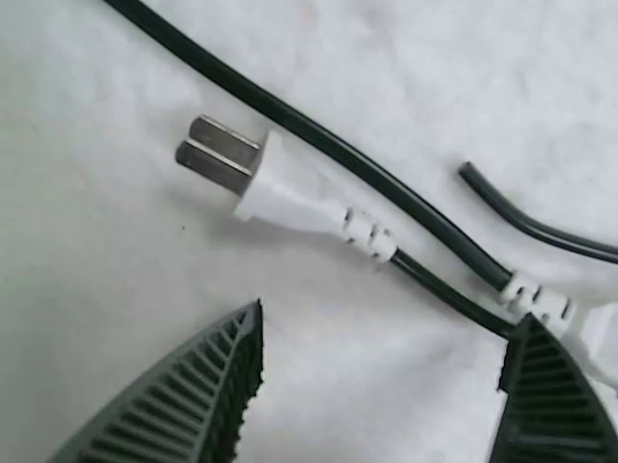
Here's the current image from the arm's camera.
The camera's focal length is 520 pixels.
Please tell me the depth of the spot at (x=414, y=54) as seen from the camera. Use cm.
roughly 11.5 cm

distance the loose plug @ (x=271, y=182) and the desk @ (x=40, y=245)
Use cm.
roughly 7.2 cm

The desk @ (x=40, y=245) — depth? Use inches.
roughly 5.3 in

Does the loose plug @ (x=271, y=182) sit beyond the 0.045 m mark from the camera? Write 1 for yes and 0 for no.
1

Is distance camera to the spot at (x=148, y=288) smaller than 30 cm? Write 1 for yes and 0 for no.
1

